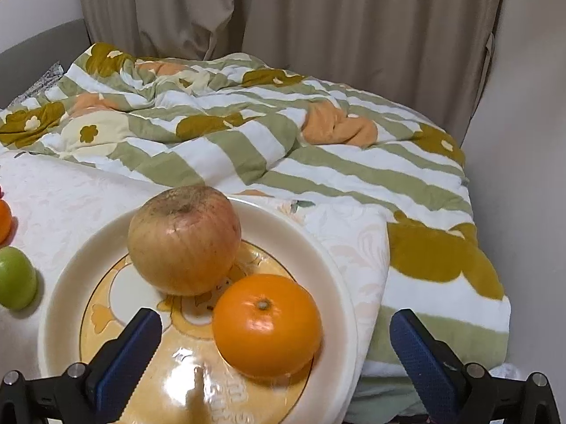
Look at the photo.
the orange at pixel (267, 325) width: 5.5 cm
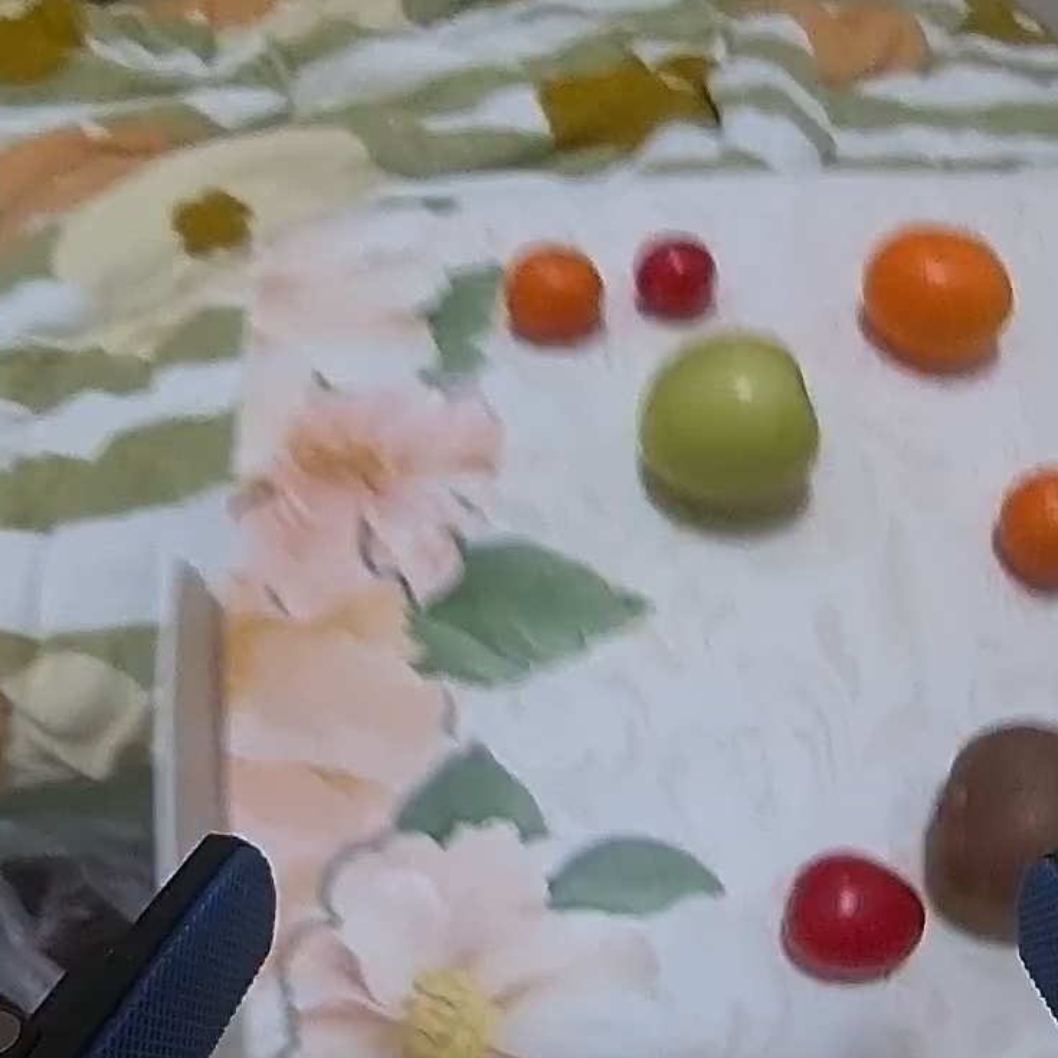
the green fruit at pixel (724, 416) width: 5.2 cm
